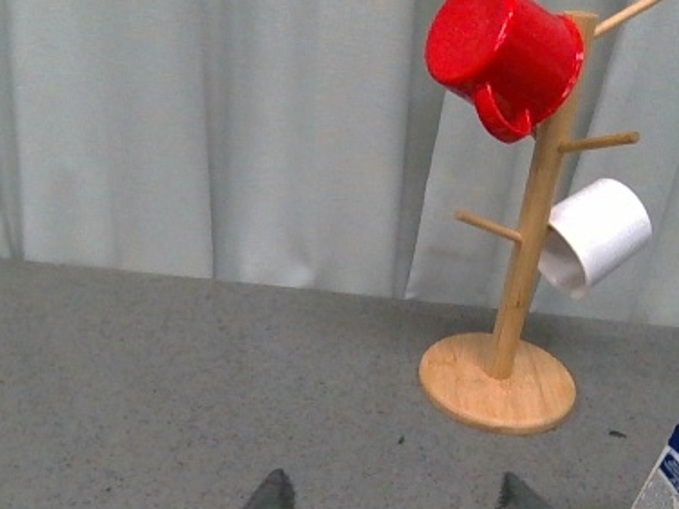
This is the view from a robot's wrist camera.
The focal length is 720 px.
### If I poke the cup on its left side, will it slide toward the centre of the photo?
No

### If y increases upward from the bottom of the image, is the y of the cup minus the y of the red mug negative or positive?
Negative

